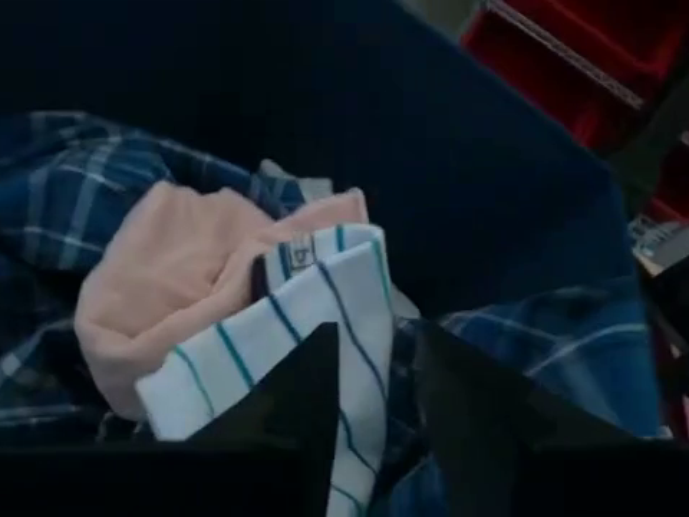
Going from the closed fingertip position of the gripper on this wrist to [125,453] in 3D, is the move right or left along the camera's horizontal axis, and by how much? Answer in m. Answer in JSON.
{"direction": "left", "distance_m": 0.025}

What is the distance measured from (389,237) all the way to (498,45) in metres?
1.676

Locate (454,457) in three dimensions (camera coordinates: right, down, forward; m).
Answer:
(0.019, 0.035, 0.081)

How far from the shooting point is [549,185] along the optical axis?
260 millimetres

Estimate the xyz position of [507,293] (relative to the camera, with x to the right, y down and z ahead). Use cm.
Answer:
(9.8, 2.1, 28.1)

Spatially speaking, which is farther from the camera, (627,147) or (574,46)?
(574,46)

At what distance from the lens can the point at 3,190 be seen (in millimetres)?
163

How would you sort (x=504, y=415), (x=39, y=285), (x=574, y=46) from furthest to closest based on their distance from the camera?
(x=574, y=46) → (x=39, y=285) → (x=504, y=415)

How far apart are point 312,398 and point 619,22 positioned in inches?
74.37

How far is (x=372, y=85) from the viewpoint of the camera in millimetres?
269

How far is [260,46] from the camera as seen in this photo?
0.282 meters

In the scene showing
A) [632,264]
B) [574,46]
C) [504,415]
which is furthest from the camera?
[574,46]

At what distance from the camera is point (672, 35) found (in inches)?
59.51

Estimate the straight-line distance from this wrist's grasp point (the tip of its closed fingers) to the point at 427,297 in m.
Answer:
0.237

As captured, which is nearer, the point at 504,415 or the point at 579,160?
the point at 504,415

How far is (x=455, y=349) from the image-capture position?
8.9 cm

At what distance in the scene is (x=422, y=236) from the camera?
12.42 inches

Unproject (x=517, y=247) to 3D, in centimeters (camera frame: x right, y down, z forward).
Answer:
(10.6, -0.7, 28.7)

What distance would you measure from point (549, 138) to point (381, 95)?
95 millimetres

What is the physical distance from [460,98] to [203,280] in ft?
0.560

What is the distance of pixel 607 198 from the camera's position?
0.796ft

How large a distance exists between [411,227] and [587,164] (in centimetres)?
11.3

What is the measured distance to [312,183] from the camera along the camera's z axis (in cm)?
31.9

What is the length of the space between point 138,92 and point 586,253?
26.3cm

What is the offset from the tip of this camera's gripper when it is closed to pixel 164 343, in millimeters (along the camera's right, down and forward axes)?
(-64, 6, 32)

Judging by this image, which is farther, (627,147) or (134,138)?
(627,147)

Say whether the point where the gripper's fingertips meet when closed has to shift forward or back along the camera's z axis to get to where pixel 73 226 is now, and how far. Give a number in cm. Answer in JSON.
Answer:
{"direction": "forward", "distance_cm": 5.5}
